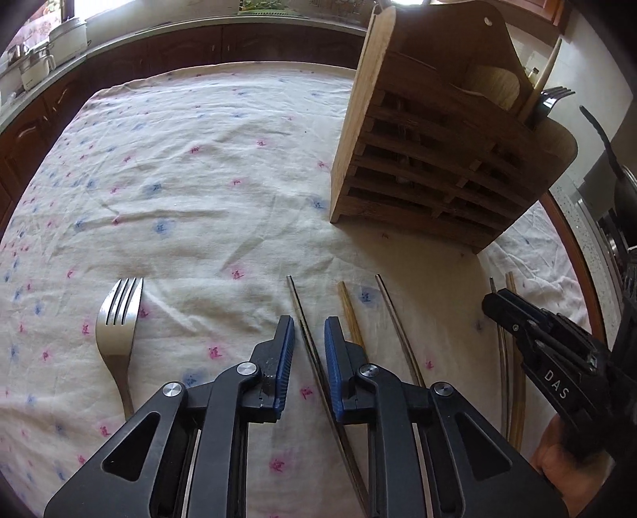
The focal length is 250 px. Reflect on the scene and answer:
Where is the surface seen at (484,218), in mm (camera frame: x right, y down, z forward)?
(129, -31, 142)

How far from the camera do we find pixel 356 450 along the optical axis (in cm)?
9.8

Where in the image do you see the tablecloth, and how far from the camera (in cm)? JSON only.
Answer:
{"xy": [199, 179], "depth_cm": 16.7}

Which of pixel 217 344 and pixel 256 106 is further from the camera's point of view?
pixel 256 106

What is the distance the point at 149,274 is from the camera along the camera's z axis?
0.412 ft

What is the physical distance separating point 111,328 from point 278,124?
22.3 centimetres

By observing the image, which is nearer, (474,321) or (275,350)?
(275,350)

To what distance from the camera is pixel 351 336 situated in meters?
0.130

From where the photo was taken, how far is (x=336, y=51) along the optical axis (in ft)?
2.582

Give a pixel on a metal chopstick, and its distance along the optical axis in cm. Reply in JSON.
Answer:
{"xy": [296, 297], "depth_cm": 13.5}

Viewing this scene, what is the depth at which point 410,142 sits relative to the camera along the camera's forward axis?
0.347 feet

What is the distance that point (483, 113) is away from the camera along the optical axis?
79 mm

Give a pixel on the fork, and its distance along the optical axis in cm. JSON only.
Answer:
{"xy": [118, 319], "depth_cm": 10.0}

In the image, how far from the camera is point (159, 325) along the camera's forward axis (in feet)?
0.371

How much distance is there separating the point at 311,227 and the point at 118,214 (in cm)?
14.3

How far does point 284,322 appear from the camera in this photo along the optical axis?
0.381 feet

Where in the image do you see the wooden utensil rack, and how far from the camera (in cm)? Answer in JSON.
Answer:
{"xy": [430, 159], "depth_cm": 11.2}

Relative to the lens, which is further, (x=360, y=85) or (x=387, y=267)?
(x=387, y=267)

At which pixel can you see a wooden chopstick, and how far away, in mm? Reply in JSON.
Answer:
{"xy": [348, 307], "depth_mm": 135}

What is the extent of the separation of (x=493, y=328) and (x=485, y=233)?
76 millimetres

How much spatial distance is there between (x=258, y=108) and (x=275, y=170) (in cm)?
11.1

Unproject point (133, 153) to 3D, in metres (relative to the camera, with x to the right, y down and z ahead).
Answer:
(-0.162, -0.101, 0.172)
